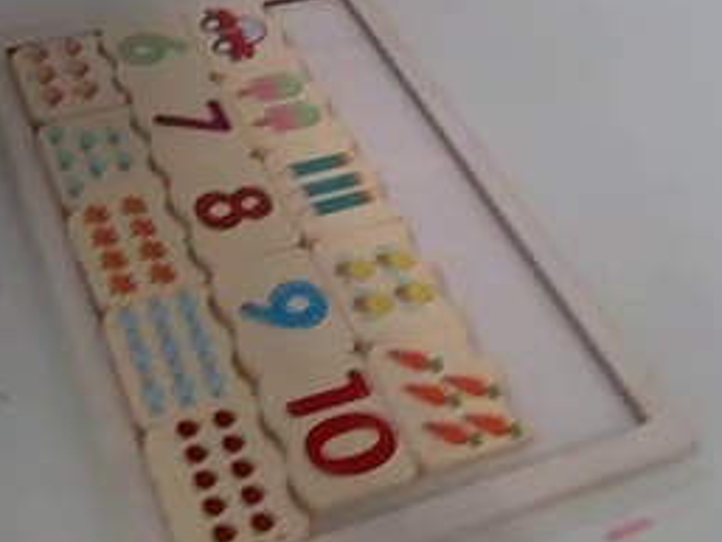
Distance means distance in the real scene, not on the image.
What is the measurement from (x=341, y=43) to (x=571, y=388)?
0.14m

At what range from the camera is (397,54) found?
347 millimetres

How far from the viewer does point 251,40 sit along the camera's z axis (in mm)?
342

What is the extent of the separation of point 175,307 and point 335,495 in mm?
63

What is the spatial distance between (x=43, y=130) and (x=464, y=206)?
12.1cm

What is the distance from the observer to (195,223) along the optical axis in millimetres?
288

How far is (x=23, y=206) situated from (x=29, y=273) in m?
0.02

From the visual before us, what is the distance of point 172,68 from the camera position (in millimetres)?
329

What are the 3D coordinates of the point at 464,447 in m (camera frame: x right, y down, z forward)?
(0.023, 0.040, 0.252)

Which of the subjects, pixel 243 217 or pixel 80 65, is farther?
pixel 80 65

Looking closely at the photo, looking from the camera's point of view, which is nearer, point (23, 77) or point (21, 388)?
point (21, 388)

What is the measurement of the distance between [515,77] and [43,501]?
7.71 inches

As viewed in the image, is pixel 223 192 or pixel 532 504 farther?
pixel 223 192

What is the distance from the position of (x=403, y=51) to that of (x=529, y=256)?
9.0 cm

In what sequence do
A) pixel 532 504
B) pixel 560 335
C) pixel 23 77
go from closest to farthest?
pixel 532 504 → pixel 560 335 → pixel 23 77

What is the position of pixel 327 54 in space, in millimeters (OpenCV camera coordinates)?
(-11, -69, 344)

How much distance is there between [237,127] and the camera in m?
0.31

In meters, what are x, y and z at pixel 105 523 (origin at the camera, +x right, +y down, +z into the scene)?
(-0.055, 0.054, 0.233)

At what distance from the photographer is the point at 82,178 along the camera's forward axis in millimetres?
295

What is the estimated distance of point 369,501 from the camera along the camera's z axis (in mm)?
242

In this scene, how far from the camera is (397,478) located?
0.25 metres

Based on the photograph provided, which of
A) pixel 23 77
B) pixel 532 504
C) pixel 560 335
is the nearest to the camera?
pixel 532 504

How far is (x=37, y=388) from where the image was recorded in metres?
0.25
